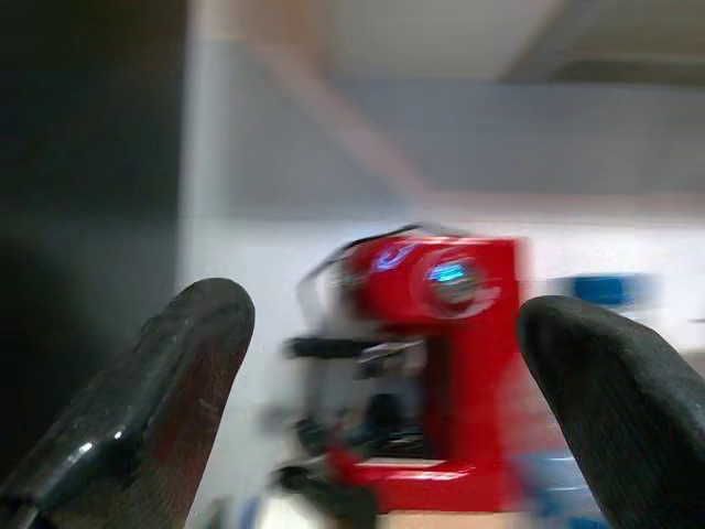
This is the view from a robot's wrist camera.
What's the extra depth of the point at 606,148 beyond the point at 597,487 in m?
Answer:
approx. 0.722 meters
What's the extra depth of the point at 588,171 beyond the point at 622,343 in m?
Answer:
approx. 0.719 meters
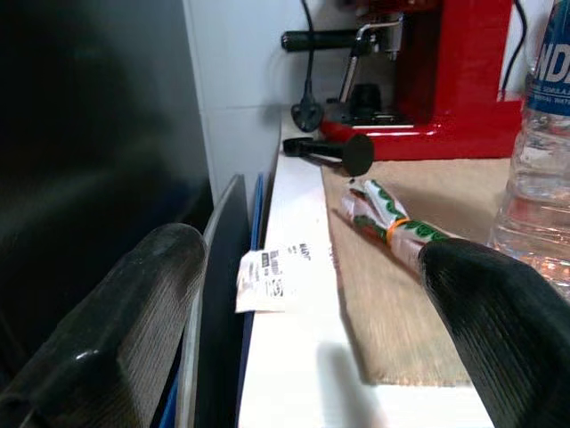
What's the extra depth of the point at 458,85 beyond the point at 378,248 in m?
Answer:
approx. 0.175 meters
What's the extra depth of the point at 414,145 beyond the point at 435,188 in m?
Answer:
approx. 0.084 meters
